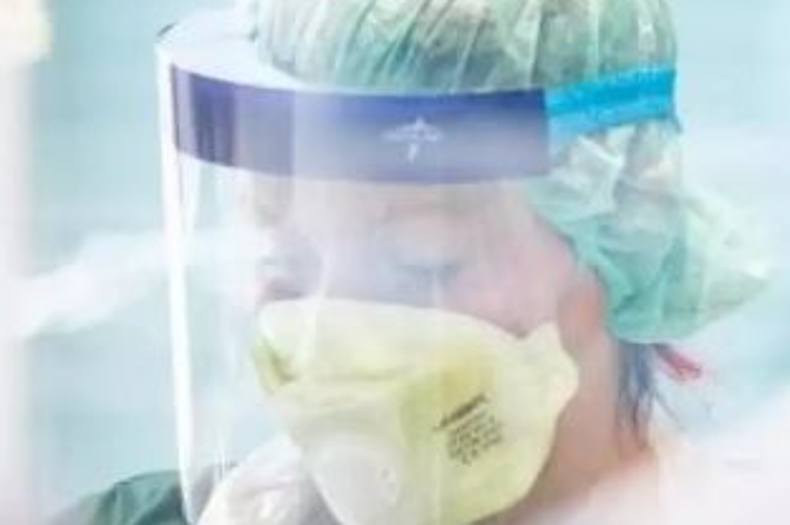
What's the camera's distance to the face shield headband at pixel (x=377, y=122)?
about 1.83m

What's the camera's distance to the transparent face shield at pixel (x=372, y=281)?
about 1.82m

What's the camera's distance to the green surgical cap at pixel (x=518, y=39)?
about 1.82m

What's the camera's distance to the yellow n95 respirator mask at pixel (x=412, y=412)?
about 1.83m

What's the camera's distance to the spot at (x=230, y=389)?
about 1.94m

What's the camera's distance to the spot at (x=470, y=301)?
about 1.83m

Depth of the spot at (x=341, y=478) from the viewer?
about 1.88m

